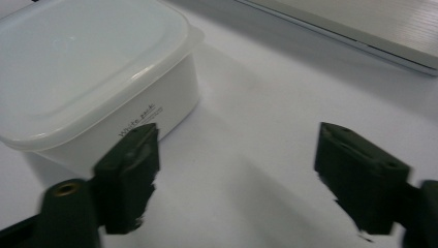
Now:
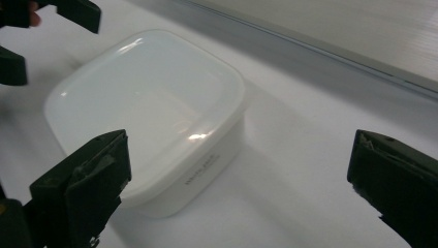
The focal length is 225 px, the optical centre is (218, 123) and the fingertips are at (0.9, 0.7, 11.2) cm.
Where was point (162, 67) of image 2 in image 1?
[102, 13]
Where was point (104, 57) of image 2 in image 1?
[39, 4]
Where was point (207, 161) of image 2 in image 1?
[145, 111]
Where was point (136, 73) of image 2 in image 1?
[73, 20]
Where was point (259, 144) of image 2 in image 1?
[215, 106]
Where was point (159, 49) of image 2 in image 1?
out of view
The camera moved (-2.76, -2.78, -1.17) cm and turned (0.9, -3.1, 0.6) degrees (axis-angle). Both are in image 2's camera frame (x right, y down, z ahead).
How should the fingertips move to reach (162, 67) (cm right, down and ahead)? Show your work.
In image 1: (102, 13)
Lens distortion: small
Without the rotation = (102, 13) rotated by (-0.9, 3.1, -0.6) degrees = (117, 21)
Parallax in y = 21 - 67 = -46 px
Pixels from centre = 21 - 123 = -102 px
Depth = (focal length * move down - pixels from centre * move ahead) / parallax = (225 * (-2.78) - (-102) * (-1.17)) / (-46) = (-625.5 - 119.34) / (-46) = -744.84 / (-46) = 16.2 cm
Right of the camera = (x - centre x) * depth / focal length = (162 - 218) * 16.2 / 225 = -4.0 cm
Down from the camera = (y - centre y) * depth / focal length = (67 - 123) * 16.2 / 225 = -4.0 cm
From the fingertips = (right, down, depth) - fingertips = (-4.0, -4.0, 16.2) - (0.9, 0.7, 11.2) = (-4.9, -4.7, 5.0) cm
Between the fingers? no
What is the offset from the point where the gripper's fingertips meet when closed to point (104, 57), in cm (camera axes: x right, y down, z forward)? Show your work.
In image 1: (39, 4)
Lens distortion: small
Without the rotation = (39, 4) rotated by (-0.9, 3.1, -0.6) degrees = (58, 15)
Parallax in x = 58 - 104 = -46 px
Pixels from centre = 58 - 218 = -160 px
Depth = (focal length * move right - pixels from centre * move ahead) / parallax = (225 * (-2.76) - (-160) * (-1.17)) / (-46) = (-621 - 187.2) / (-46) = -808.2 / (-46) = 17.6 cm
Right of the camera = (x - centre x) * depth / focal length = (104 - 218) * 17.6 / 225 = -8.9 cm
Down from the camera = (y - centre y) * depth / focal length = (57 - 123) * 17.6 / 225 = -5.2 cm
From the fingertips = (right, down, depth) - fingertips = (-8.9, -5.2, 17.6) - (0.9, 0.7, 11.2) = (-9.8, -5.9, 6.4) cm
Between the fingers? no
